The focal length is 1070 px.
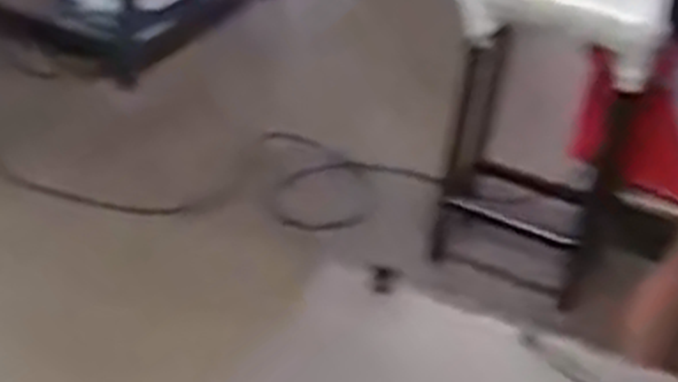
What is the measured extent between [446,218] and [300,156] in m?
0.50

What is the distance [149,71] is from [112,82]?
0.552ft

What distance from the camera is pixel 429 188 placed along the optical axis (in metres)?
2.16

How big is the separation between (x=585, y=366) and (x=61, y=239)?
3.766ft

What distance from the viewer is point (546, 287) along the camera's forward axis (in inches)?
79.93

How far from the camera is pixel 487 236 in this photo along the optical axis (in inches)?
82.70

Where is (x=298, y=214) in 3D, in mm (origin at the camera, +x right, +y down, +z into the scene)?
(-85, 50, 2246)

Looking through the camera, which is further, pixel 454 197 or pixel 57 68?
pixel 57 68

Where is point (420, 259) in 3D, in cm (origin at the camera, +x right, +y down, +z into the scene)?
(16.0, 13.4, 211.1)

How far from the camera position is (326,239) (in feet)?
7.14

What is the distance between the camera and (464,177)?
2.12 meters

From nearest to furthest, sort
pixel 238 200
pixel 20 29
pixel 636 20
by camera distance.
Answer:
pixel 636 20, pixel 238 200, pixel 20 29

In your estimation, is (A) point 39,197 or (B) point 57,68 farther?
(B) point 57,68

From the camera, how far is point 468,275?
2.08m

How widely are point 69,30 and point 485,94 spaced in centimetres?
101.9

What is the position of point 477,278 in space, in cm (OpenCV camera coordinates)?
(26.7, 16.9, 207.3)

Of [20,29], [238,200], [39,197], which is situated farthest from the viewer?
[20,29]

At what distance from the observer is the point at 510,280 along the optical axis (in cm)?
205.8

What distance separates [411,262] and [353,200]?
0.20 meters

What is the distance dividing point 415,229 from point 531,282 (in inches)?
10.14

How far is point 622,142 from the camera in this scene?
193.1cm

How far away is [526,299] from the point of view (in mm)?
2043

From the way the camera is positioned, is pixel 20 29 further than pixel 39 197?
Yes
